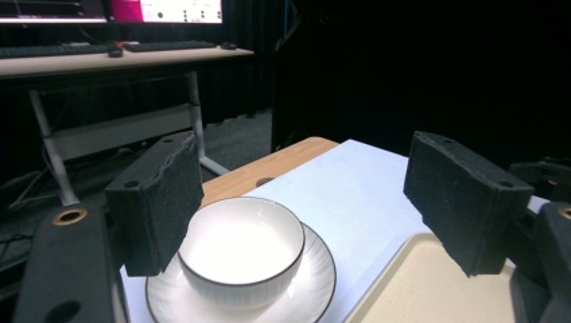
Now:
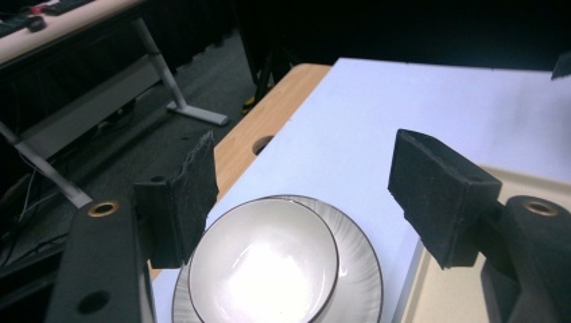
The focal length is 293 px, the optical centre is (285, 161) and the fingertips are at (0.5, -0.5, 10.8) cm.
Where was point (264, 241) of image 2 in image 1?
[241, 232]
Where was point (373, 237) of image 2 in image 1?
[337, 266]
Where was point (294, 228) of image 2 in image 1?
[271, 225]
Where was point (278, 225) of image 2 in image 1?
[258, 221]
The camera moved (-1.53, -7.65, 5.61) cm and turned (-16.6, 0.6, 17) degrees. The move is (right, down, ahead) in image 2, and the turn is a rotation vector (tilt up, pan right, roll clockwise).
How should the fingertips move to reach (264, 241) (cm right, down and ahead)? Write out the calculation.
In image 1: (241, 232)
Lens distortion: small
Corrected for the turn = (241, 232) rotated by (16.6, -0.6, -17) degrees = (249, 157)
Shift in y = 157 - 241 = -84 px
Pixels from centre = 157 - 161 = -4 px
Depth = (focal length * move down - pixels from centre * move ahead) / shift = (293 * (-7.65) - (-4) * 5.61) / (-84) = (-2241.45 - (-22.44)) / (-84) = -2219.01 / (-84) = 26.4 cm
Right of the camera = (x - centre x) * depth / focal length = (264 - 285) * 26.4 / 293 = -1.9 cm
Down from the camera = (y - centre y) * depth / focal length = (241 - 161) * 26.4 / 293 = 7.2 cm
Offset = (right, down, depth) - fingertips = (-1.9, 7.2, 26.4) - (0.5, -0.5, 10.8) = (-2.4, 7.7, 15.6) cm
Is that point where the fingertips would close? no
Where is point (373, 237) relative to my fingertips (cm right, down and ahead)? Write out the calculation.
In image 1: (337, 266)
Lens distortion: small
Corrected for the turn = (337, 266) rotated by (16.6, -0.6, -17) degrees = (346, 160)
Shift in y = 160 - 237 = -77 px
Pixels from centre = 160 - 161 = -1 px
Depth = (focal length * move down - pixels from centre * move ahead) / shift = (293 * (-7.65) - (-1) * 5.61) / (-77) = (-2241.45 - (-5.61)) / (-77) = -2235.84 / (-77) = 29.0 cm
Right of the camera = (x - centre x) * depth / focal length = (373 - 285) * 29.0 / 293 = 8.7 cm
Down from the camera = (y - centre y) * depth / focal length = (237 - 161) * 29.0 / 293 = 7.5 cm
Offset = (right, down, depth) - fingertips = (8.7, 7.5, 29.0) - (0.5, -0.5, 10.8) = (8.2, 8.0, 18.2) cm
Is that point where the fingertips would close? no
